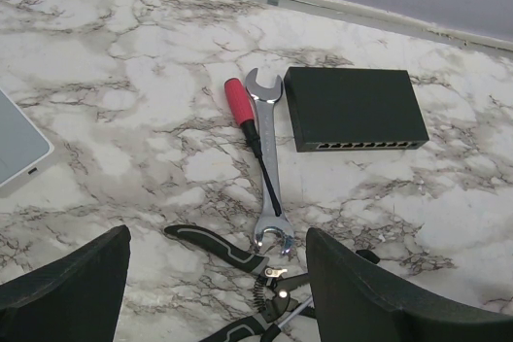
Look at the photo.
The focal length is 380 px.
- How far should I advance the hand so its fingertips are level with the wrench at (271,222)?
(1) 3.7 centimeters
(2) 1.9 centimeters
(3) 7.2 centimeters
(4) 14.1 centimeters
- 4
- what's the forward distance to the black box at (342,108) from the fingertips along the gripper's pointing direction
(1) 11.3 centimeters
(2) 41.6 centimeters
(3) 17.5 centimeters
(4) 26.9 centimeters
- 4
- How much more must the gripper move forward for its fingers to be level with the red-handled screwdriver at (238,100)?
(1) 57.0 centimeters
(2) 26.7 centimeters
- 2
